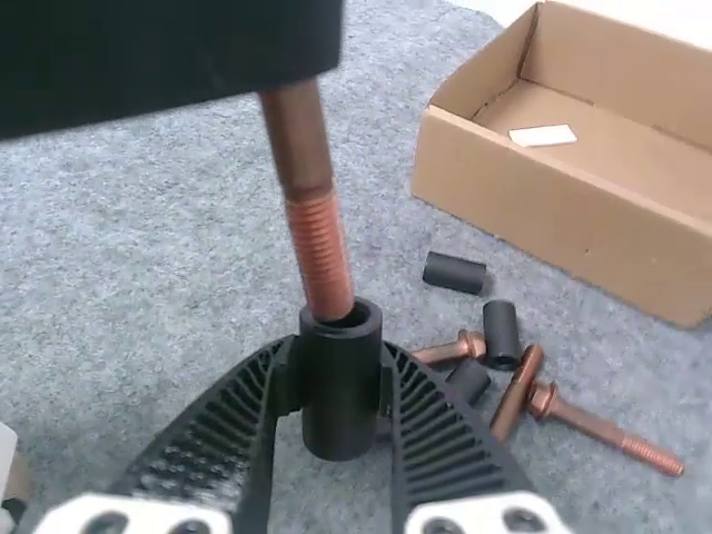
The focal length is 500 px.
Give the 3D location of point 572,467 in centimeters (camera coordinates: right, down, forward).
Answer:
(9.8, 9.5, 23.9)

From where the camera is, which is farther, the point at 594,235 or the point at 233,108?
the point at 233,108

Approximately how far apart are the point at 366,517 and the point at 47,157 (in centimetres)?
31.1

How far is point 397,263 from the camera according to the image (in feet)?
1.004

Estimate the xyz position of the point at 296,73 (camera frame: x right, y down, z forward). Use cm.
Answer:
(-1.1, -3.0, 7.9)

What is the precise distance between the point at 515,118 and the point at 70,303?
33.4cm

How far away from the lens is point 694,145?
0.389m

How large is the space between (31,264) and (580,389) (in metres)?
0.313

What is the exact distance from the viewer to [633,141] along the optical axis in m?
0.389

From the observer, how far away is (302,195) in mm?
101

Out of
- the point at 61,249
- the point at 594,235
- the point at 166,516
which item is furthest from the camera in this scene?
the point at 61,249

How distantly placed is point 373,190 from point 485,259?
9.0cm

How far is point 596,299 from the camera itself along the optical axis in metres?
0.298

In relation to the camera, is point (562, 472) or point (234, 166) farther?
point (234, 166)

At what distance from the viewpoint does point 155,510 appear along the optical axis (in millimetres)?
72

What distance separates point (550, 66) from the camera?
409mm

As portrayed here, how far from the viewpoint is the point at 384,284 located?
0.296 meters
